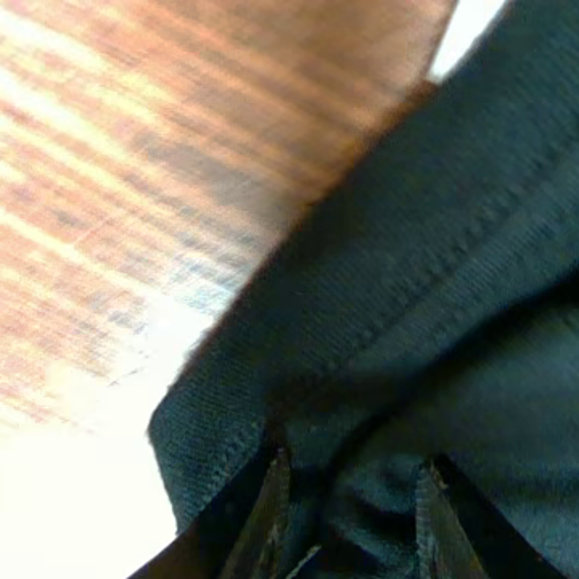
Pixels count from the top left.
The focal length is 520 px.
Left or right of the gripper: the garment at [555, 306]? right
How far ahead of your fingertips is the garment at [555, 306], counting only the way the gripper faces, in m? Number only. 0.005
